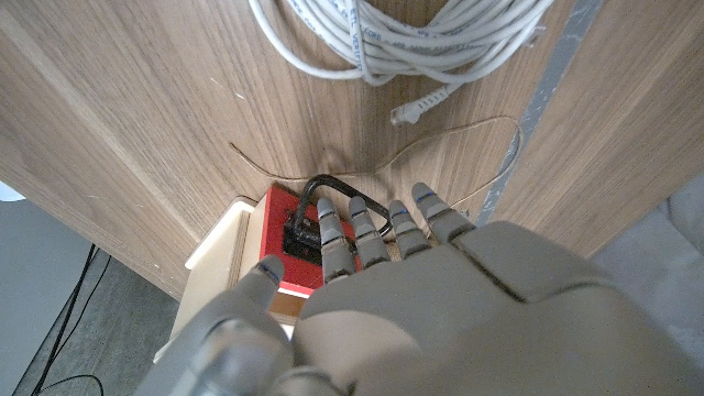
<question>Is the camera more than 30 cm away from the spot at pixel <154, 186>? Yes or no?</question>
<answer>No.</answer>
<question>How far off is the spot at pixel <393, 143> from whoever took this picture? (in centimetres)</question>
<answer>About 22.8 cm.</answer>
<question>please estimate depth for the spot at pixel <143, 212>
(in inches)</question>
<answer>About 10.1 in.</answer>
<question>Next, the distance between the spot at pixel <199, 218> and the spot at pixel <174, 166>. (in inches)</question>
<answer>Straight line: 2.7 in.</answer>
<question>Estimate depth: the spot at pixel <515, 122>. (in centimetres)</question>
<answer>Its depth is about 22.5 cm.</answer>
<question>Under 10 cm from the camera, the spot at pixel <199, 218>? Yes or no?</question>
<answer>No.</answer>
